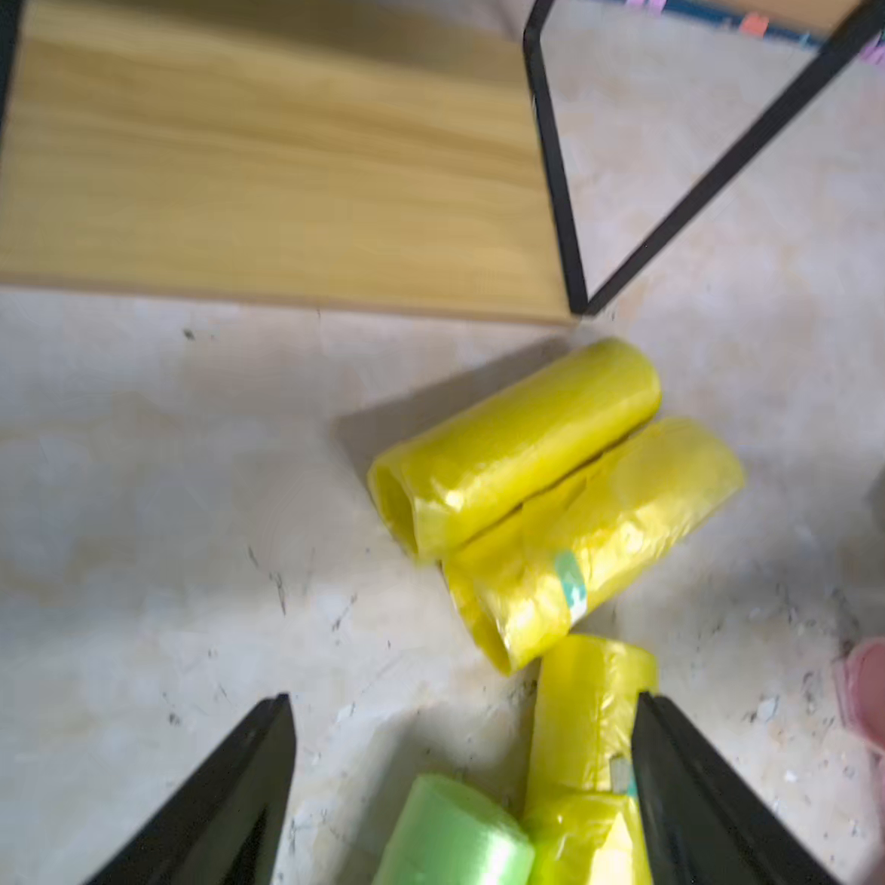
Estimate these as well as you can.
If you stood behind the lens, would the loose green roll @ (454,830) be on your right compared to the yellow roll @ (589,718)?
No.
Moving the yellow roll @ (589,718) which way, left or right, would make it less off-centre in the picture?
Left.
